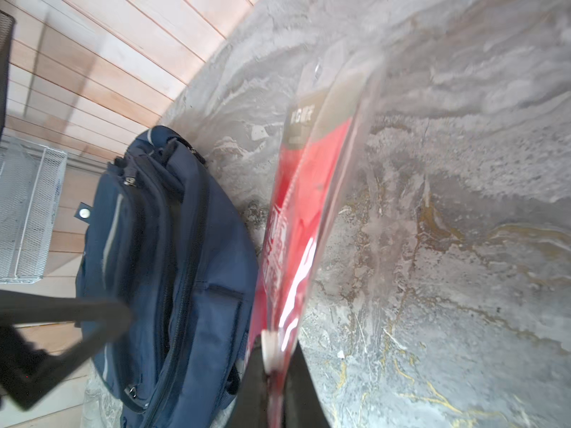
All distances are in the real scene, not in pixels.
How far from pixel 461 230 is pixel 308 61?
0.741ft

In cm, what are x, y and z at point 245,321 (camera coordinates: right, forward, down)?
(-4.1, 24.0, 10.1)

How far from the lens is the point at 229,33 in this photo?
447 millimetres

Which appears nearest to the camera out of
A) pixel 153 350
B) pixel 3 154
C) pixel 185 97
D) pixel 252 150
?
pixel 153 350

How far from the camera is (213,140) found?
15.11 inches

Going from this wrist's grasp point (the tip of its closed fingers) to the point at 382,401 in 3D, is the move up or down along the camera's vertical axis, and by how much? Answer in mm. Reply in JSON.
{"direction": "down", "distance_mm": 74}

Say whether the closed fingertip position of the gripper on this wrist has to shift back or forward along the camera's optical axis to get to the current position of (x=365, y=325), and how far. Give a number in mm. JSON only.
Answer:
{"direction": "forward", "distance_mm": 93}

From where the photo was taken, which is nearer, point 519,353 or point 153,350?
point 519,353

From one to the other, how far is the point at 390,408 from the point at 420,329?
55 mm

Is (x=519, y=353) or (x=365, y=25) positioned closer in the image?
(x=519, y=353)

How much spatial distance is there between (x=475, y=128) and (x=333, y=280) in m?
0.144

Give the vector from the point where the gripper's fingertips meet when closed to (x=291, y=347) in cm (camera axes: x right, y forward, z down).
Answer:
(0.8, -1.5, -0.7)

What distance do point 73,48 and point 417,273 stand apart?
672 mm

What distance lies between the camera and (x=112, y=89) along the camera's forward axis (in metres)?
0.532

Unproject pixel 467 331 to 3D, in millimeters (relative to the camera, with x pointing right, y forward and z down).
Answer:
(109, 152, 66)

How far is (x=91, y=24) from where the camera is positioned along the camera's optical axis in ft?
1.345

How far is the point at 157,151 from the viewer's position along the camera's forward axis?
32.1 cm

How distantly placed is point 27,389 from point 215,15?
517mm

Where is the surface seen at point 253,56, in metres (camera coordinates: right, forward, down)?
(-0.048, 0.347, -0.218)

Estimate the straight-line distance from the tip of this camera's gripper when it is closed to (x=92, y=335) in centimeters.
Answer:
10.4

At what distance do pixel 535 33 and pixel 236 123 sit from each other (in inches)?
11.75

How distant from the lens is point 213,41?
45.9 cm

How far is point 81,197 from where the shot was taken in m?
0.739

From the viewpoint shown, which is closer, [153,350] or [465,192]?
[465,192]

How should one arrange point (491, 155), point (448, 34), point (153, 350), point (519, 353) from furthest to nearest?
point (153, 350) → point (448, 34) → point (491, 155) → point (519, 353)

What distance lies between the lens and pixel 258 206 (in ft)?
0.944

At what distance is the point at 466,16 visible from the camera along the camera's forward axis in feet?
0.585
